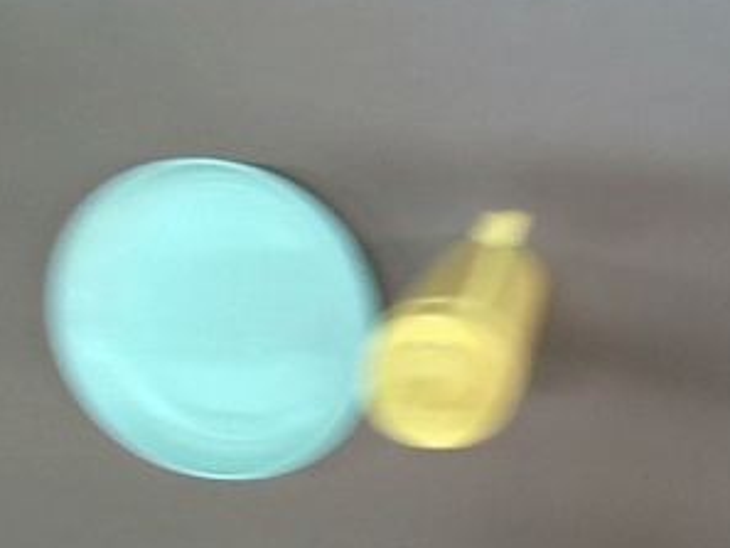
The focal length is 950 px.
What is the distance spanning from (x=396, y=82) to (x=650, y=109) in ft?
0.472

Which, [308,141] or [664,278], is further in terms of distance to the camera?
[308,141]

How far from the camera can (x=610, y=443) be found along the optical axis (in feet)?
1.848

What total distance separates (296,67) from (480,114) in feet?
0.362

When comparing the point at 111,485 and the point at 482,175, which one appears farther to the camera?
the point at 111,485

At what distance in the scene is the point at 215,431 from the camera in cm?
61.7

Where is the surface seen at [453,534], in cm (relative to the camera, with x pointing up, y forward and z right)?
(-16.5, 60.5, 5.7)

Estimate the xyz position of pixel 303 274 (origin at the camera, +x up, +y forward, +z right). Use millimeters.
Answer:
(0, 576, -35)

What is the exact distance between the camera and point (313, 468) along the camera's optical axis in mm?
618

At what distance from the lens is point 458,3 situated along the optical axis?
0.523 meters

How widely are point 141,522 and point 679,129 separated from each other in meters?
0.430

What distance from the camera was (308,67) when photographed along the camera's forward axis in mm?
554

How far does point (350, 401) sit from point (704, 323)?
0.214 metres

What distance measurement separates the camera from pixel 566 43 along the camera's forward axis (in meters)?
0.512

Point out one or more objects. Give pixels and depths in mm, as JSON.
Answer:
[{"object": "green plate", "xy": [212, 320], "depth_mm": 600}]

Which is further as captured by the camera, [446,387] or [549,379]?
[549,379]

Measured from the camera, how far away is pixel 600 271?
21.21 inches

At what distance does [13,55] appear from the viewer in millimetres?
599
